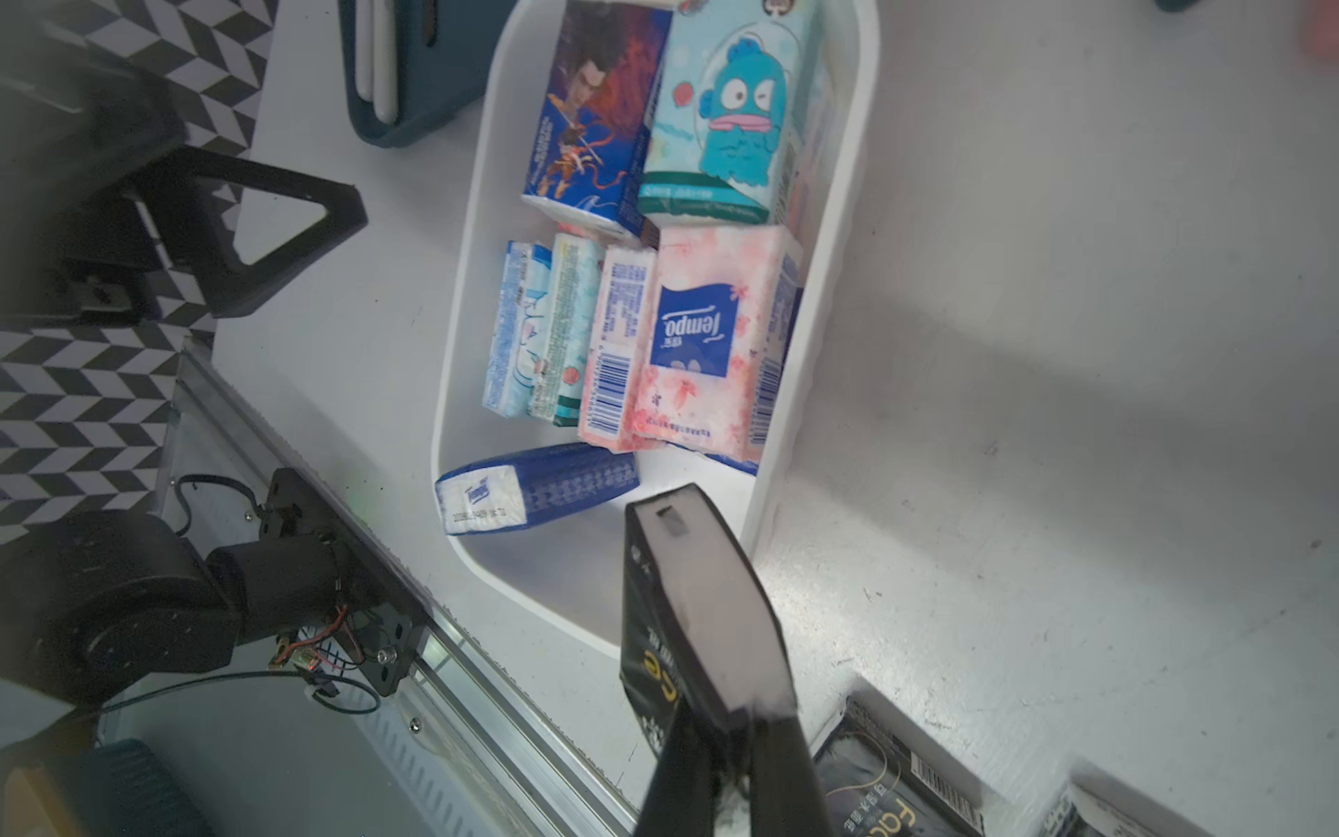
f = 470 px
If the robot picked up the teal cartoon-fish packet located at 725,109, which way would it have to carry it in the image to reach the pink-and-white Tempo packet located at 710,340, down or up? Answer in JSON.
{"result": "down"}
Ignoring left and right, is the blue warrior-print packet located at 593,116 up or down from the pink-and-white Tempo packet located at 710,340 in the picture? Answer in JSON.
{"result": "up"}
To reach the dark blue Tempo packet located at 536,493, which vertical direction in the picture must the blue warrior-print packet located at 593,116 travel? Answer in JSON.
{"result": "down"}
